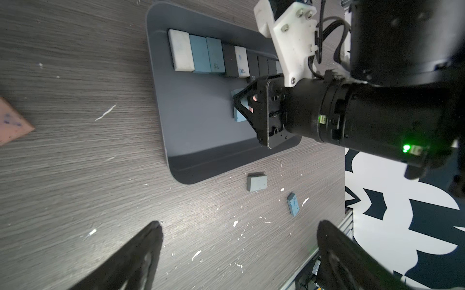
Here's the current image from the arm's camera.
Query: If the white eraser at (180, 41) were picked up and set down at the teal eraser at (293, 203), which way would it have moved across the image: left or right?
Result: right
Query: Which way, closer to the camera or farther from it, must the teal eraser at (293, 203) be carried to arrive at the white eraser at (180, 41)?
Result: closer
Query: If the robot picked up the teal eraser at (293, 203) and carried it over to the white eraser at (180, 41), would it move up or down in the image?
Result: up
